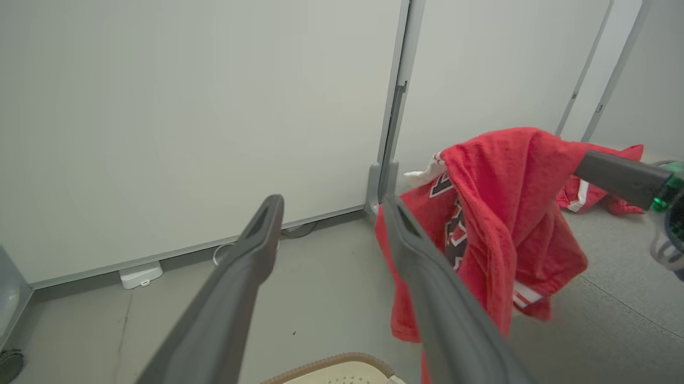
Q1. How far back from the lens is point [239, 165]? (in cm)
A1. The depth is 65.8 cm.

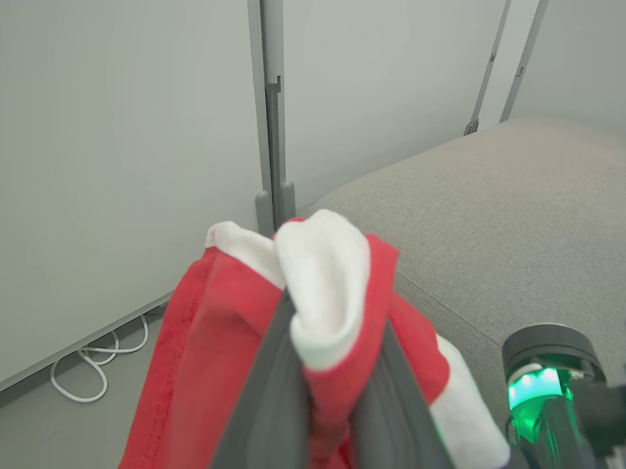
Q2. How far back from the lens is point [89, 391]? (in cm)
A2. The depth is 66.5 cm.

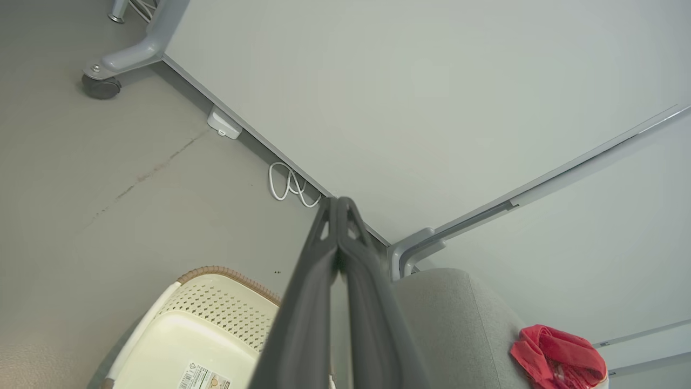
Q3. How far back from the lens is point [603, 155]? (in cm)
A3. The depth is 68.9 cm.

